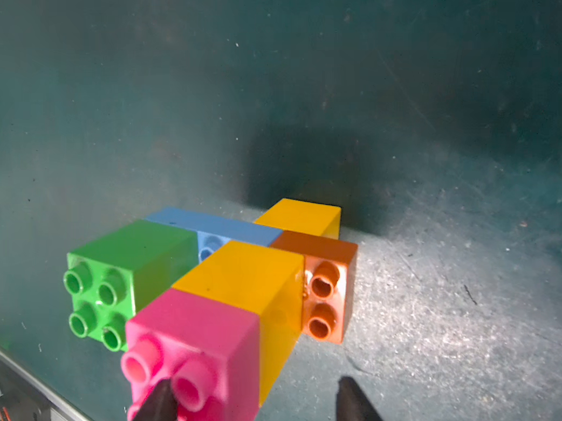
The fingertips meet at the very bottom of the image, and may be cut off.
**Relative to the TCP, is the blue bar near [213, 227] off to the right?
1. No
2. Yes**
1

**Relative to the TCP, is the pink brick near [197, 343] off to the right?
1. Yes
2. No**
2

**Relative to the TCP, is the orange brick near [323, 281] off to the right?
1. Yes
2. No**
1

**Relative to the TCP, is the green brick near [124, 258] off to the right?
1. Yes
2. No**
2

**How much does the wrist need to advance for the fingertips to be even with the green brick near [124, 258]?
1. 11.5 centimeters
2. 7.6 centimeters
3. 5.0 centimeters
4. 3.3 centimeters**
3

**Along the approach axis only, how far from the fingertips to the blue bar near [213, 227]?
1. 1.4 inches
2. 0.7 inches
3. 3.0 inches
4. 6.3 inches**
3

